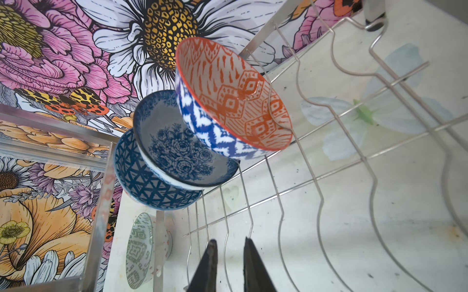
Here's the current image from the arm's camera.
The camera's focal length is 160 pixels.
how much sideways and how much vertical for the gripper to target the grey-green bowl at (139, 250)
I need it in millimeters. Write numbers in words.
Left by one hundred eighty-six millimetres, down by two hundred thirty-five millimetres.
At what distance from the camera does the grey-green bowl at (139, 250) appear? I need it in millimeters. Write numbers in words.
Three hundred forty-four millimetres.
